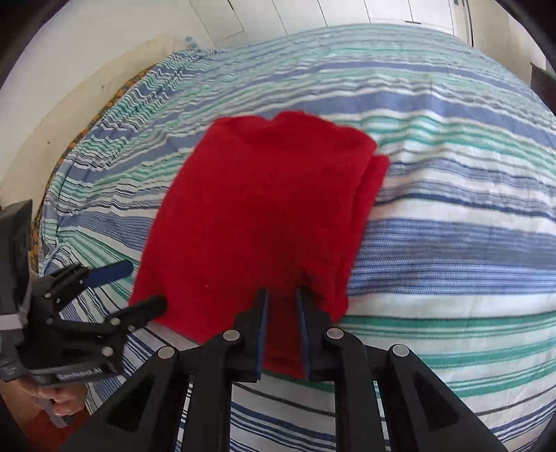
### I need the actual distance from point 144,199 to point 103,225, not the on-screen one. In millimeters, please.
152

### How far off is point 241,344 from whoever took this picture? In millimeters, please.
72

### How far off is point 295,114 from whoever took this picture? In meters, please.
0.180

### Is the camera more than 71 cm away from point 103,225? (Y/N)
N.

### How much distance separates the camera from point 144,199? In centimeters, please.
27.7

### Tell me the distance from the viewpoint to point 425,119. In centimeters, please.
16.2

